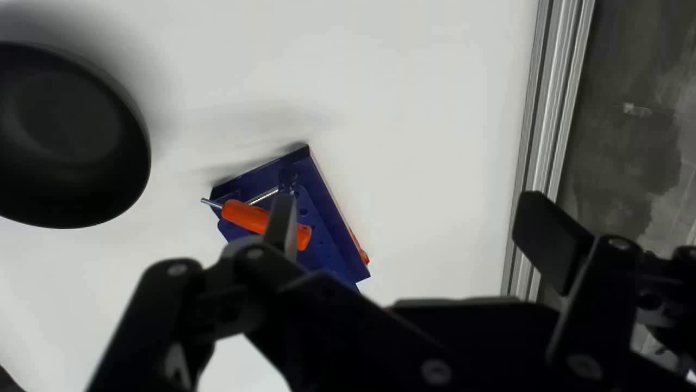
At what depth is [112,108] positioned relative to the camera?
0.417m
